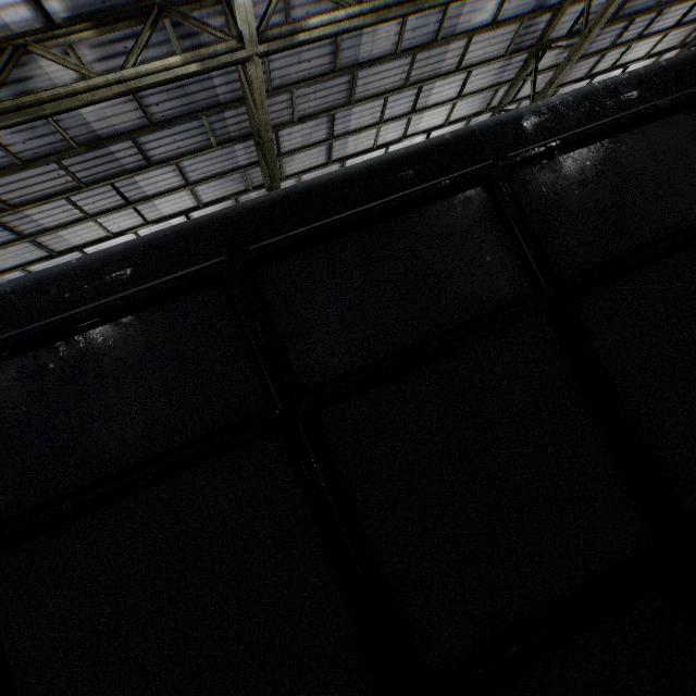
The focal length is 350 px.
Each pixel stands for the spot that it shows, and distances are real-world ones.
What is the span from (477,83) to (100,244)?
1105 centimetres

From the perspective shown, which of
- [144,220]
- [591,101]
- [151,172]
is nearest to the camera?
[591,101]

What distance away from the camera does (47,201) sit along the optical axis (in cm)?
726

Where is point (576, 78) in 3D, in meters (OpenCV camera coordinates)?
(7.39, -8.69, 11.23)

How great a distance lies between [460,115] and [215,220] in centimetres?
1115

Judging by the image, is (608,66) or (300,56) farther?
(608,66)

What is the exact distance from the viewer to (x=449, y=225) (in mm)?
2502

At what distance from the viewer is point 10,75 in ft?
15.4

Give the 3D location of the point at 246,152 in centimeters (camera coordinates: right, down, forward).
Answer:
(-244, -469, 836)

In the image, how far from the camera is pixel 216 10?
534 cm

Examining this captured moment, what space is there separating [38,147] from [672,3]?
1599 centimetres

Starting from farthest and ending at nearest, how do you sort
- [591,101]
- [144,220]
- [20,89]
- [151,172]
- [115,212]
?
1. [144,220]
2. [115,212]
3. [151,172]
4. [20,89]
5. [591,101]

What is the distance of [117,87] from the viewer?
4672 mm

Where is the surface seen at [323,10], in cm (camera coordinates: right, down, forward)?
(-42, -581, 599)

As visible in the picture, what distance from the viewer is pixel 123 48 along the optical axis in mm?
5309

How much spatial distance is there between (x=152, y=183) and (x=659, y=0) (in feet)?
45.9

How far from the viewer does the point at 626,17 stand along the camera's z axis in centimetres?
937

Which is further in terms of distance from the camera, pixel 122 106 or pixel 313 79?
pixel 313 79

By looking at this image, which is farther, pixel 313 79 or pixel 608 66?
pixel 608 66

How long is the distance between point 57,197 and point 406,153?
824cm

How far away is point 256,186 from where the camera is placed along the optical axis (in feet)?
31.8

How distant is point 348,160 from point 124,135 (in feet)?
19.2

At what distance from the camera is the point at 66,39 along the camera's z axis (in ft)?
15.7
